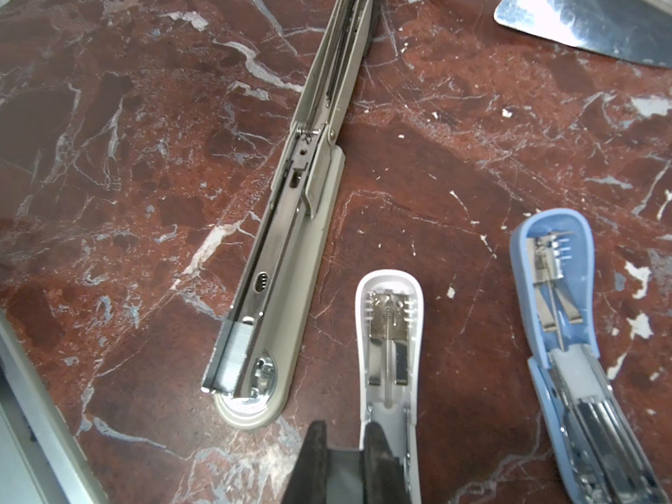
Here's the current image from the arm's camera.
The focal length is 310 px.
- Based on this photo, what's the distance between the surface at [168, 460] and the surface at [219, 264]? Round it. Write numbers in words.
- ten centimetres
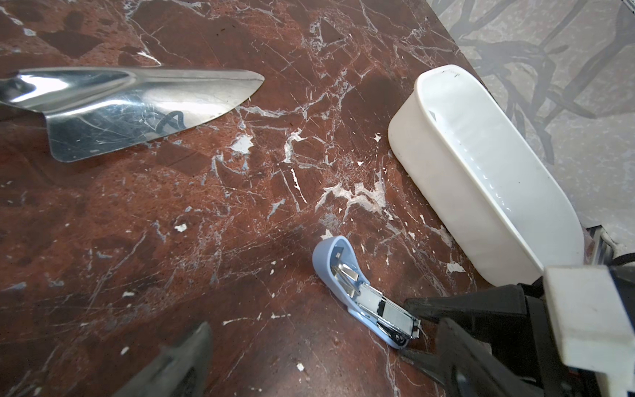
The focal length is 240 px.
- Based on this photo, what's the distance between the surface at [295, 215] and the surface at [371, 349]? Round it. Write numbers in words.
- eleven centimetres
